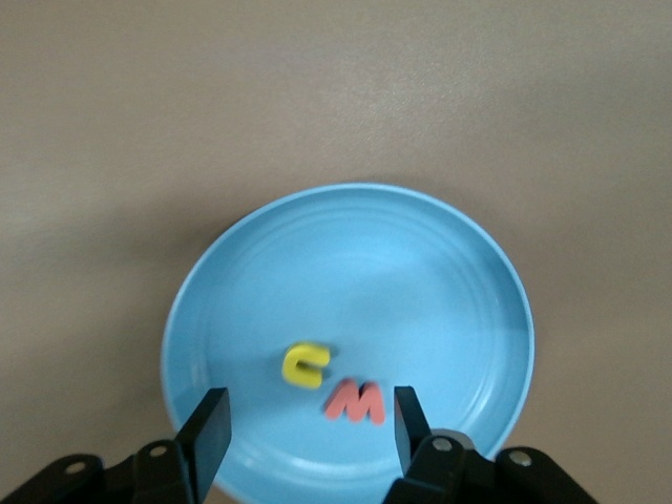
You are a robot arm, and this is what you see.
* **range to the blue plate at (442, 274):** 0.23 meters
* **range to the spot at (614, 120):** 0.22 meters
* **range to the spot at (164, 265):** 0.22 meters
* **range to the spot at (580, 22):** 0.21 meters
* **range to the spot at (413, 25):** 0.20 meters
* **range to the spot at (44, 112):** 0.20 meters
